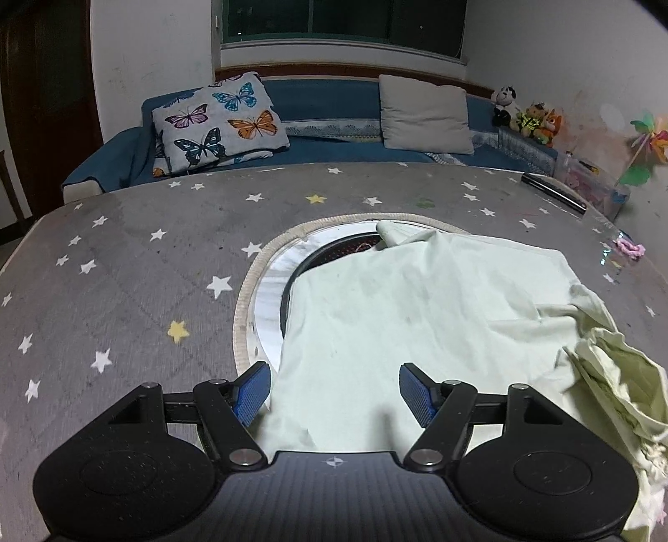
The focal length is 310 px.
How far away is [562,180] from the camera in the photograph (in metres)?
1.26

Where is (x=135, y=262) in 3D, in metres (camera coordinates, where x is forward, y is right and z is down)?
(0.288, -0.220, -0.034)

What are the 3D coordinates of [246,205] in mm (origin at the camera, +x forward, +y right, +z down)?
(378, -116, -113)

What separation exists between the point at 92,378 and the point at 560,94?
7.689 feet

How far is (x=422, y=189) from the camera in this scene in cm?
44.1

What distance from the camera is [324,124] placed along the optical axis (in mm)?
1567

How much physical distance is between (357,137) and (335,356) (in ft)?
5.62

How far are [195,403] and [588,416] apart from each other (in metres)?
0.27

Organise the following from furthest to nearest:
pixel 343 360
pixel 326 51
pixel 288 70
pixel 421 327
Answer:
pixel 326 51, pixel 288 70, pixel 421 327, pixel 343 360

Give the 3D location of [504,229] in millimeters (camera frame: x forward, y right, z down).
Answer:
(378, 232, -88)

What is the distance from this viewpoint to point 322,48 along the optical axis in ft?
5.76

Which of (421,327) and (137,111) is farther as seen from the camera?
(137,111)

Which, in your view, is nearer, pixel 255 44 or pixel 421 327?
pixel 421 327

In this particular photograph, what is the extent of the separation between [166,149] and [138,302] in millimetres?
1277

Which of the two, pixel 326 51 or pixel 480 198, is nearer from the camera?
pixel 480 198

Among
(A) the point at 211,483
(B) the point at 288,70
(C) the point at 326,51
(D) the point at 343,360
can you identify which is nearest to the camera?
(A) the point at 211,483

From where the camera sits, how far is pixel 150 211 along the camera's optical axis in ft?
1.21

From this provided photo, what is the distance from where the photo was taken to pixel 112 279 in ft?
0.88

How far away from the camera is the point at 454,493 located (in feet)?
0.16

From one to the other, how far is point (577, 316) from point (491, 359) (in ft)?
0.36

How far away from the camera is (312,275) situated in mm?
275

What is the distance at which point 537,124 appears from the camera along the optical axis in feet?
4.87

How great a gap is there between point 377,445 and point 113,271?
0.31m
